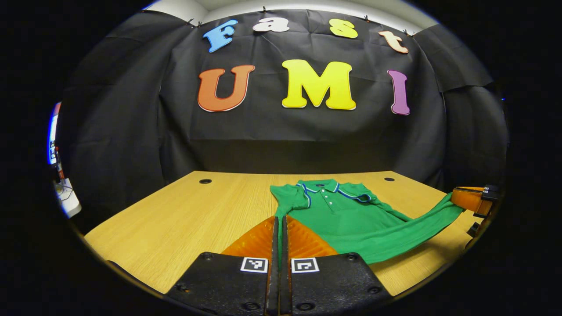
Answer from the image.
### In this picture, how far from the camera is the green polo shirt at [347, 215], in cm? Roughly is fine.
31 centimeters

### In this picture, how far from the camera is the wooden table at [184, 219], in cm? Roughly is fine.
26 centimeters

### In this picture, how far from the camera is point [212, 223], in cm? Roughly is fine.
27 centimeters

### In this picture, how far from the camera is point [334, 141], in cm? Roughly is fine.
60 centimeters

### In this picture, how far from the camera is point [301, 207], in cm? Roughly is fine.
35 centimeters

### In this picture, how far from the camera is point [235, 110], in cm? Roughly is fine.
59 centimeters

